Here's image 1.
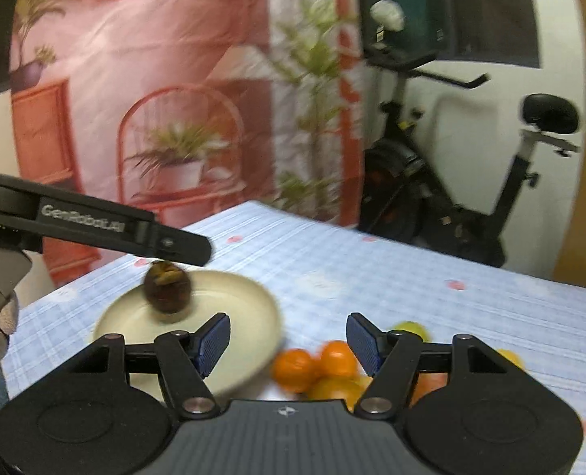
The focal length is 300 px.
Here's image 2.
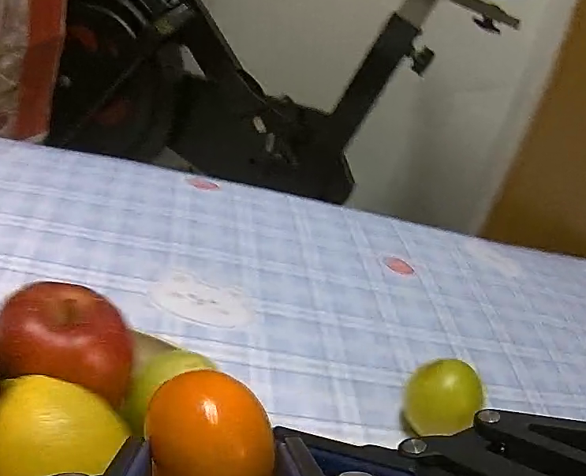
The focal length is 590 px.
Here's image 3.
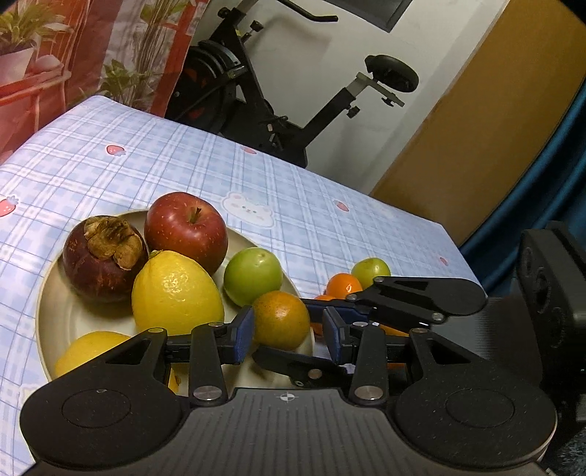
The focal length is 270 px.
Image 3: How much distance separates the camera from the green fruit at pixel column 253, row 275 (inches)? 7.7
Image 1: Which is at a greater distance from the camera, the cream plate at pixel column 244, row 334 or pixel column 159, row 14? pixel column 159, row 14
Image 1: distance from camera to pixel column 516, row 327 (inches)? 10.9
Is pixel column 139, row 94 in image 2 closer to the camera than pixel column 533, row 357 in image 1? no
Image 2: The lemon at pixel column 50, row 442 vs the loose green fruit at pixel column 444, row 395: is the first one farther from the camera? no
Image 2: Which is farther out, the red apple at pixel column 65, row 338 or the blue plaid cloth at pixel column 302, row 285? blue plaid cloth
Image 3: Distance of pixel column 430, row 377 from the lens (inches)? 2.4
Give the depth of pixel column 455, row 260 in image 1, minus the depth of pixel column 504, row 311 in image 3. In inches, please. 12.0
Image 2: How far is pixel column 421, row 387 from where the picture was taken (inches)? 12.2
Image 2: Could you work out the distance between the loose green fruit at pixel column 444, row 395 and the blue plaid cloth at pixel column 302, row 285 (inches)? 5.9
